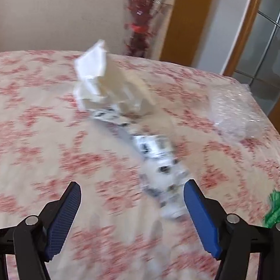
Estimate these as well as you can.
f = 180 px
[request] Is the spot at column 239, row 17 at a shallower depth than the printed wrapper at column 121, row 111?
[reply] No.
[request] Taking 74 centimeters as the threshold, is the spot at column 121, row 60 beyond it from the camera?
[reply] No.
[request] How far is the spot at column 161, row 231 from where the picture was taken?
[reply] 13.9 centimeters.
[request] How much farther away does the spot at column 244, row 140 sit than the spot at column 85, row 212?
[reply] 11.7 centimeters.
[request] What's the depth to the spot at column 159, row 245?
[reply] 13.0 centimeters.
